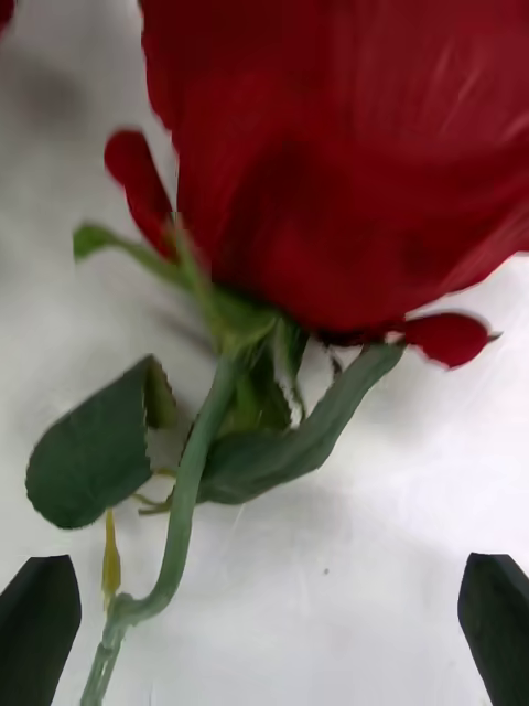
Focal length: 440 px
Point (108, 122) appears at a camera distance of 11cm.
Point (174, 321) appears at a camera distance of 12cm.
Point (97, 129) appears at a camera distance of 11cm.
